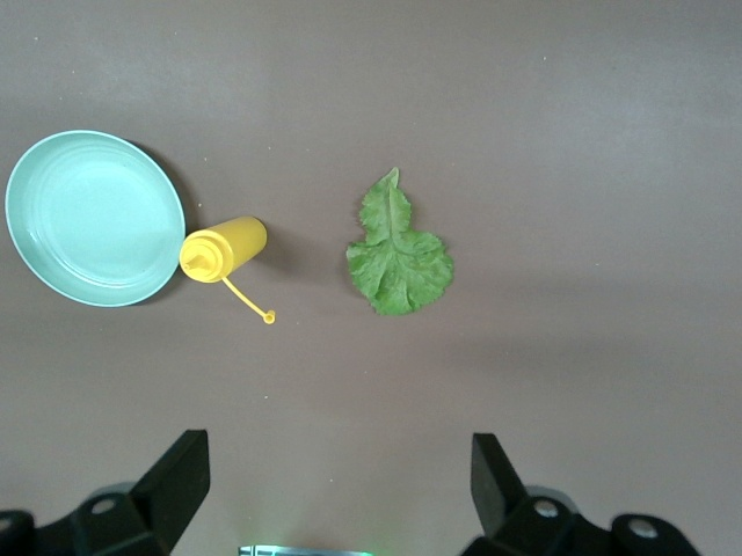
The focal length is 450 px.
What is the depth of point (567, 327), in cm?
56.1
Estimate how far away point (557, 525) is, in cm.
9.8
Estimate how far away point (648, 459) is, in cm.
61.0
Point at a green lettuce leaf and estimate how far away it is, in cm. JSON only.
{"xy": [400, 266], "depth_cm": 53.2}
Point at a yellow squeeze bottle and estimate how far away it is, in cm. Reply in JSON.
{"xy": [217, 249], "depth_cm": 38.4}
